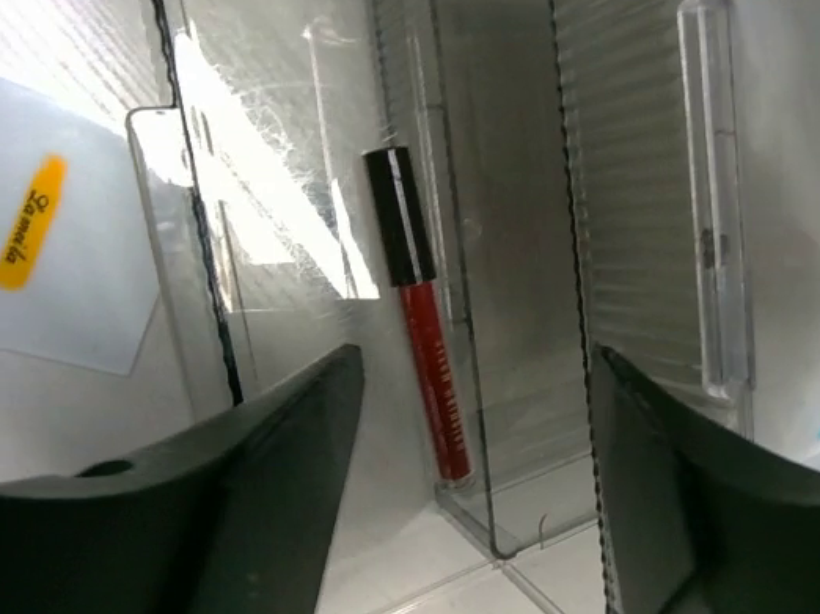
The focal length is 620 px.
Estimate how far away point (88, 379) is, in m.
0.197
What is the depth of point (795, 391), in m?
0.135
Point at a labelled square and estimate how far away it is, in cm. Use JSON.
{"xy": [44, 248], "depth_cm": 18.2}
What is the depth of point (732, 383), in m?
0.115
